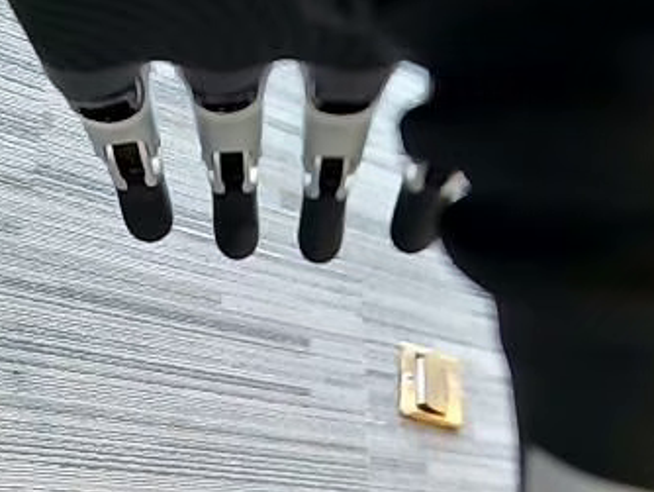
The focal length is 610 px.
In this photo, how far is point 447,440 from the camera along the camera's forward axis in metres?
0.836

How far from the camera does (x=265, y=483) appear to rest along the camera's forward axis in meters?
0.677

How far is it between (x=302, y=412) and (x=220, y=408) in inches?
4.25

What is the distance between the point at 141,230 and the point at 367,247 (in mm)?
714

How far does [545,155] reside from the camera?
0.192ft

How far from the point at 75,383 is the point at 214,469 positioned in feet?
0.572

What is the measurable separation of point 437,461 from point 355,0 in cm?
82.2

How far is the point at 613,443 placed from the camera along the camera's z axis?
0.203 ft

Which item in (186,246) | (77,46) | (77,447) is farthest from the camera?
(186,246)

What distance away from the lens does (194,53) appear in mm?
98

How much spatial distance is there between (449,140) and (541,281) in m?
0.018

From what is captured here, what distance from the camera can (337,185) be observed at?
0.176 m

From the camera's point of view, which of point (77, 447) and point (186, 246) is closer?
point (77, 447)

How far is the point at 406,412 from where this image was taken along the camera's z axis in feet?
2.679

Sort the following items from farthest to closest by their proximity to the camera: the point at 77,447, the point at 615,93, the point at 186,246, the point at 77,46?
the point at 186,246, the point at 77,447, the point at 77,46, the point at 615,93

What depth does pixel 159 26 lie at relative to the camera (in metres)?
0.093

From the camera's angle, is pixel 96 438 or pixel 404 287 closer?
pixel 96 438

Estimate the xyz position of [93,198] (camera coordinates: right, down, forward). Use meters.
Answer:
(-0.266, -0.051, 0.717)

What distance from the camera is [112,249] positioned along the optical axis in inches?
27.67

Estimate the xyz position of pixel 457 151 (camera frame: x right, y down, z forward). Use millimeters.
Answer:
(14, -10, 67)

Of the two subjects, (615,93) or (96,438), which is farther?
(96,438)

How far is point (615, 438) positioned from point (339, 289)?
2.562ft

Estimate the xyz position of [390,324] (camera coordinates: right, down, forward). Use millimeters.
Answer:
(90, 112, 863)
